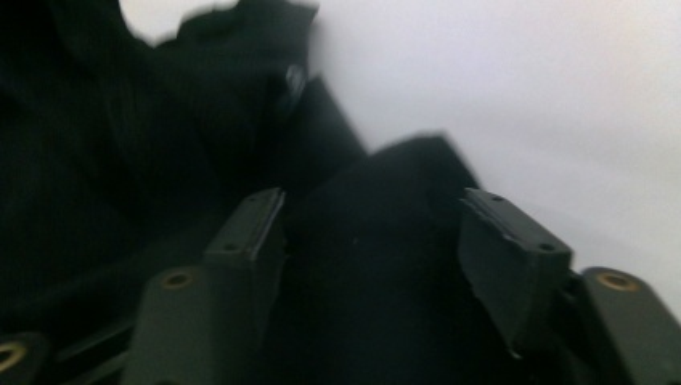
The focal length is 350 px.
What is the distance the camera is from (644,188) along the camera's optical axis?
0.12 m

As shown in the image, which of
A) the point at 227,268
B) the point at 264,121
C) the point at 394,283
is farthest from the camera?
the point at 264,121

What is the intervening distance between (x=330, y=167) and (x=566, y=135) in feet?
0.32

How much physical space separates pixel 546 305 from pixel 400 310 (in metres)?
0.04

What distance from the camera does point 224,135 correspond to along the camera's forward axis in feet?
0.50

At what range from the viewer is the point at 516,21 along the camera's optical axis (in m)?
0.18

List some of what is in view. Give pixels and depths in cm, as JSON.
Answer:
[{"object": "garment", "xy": [121, 145], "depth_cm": 12.1}]

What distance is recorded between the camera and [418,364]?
9.1cm

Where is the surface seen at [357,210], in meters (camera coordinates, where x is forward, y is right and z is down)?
(0.124, 0.006, 0.007)

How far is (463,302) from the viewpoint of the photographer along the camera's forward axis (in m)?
0.10

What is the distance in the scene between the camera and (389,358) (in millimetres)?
93

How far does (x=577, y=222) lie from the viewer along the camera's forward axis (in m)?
0.12

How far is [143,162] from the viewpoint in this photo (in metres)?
0.13

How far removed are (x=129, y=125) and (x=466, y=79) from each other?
5.61 inches

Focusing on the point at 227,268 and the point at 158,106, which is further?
the point at 158,106

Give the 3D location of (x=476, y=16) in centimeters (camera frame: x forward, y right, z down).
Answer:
(18.4, 7.2, -9.3)

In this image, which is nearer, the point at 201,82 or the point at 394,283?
the point at 394,283

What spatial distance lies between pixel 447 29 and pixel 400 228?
0.408 feet
